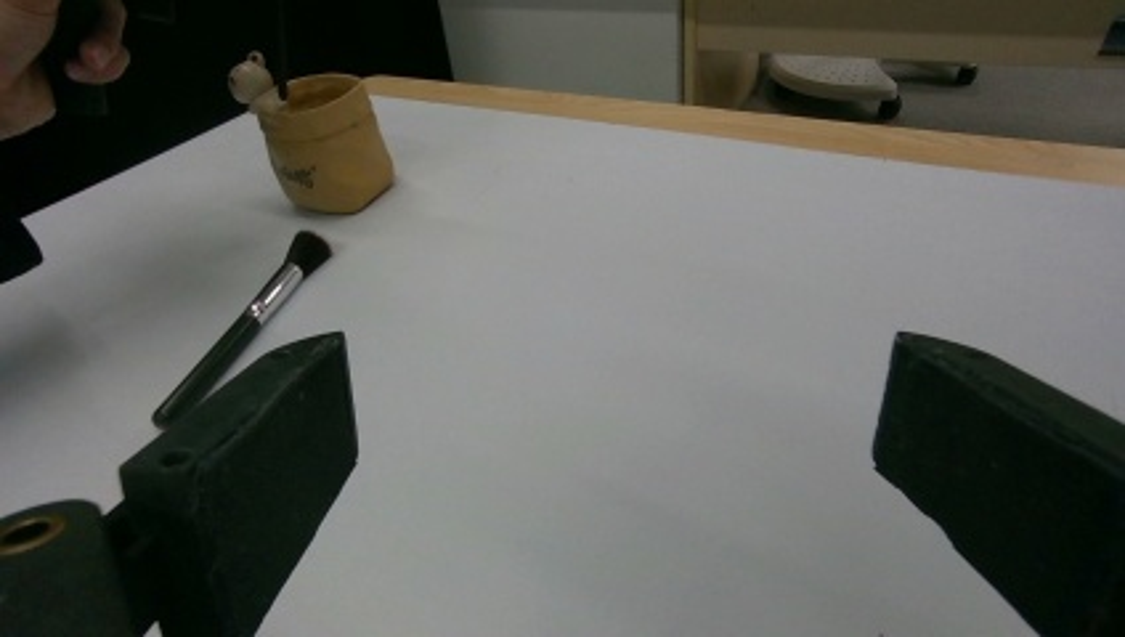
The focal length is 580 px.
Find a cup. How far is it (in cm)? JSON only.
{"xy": [325, 144], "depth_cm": 37.8}
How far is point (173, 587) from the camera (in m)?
0.058
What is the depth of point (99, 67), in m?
0.299
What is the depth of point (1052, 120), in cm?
156.4
